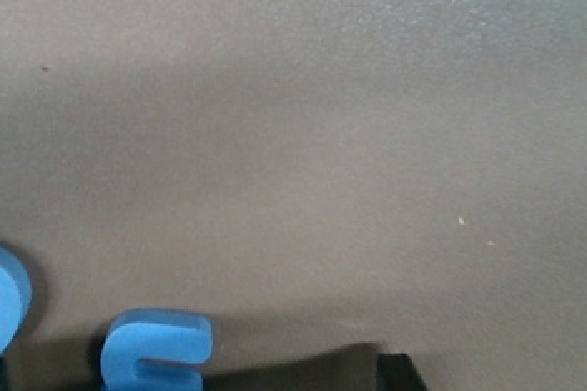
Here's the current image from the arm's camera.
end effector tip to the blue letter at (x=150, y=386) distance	2.1cm
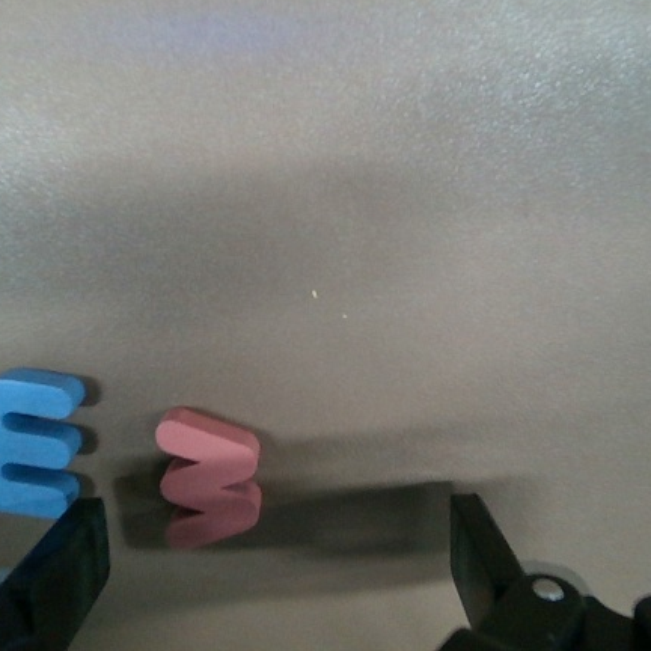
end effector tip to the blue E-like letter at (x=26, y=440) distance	6.9cm
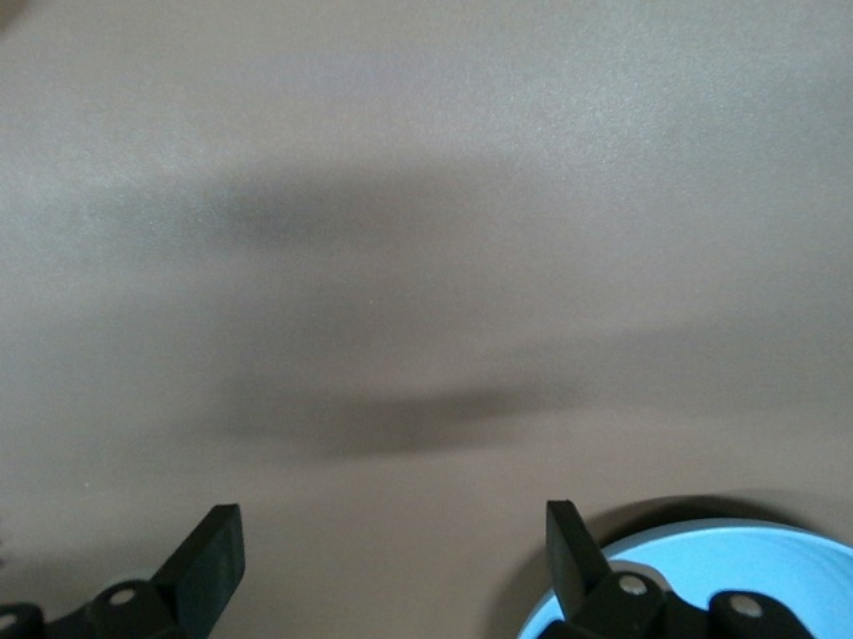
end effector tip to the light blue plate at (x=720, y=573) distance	17.8cm
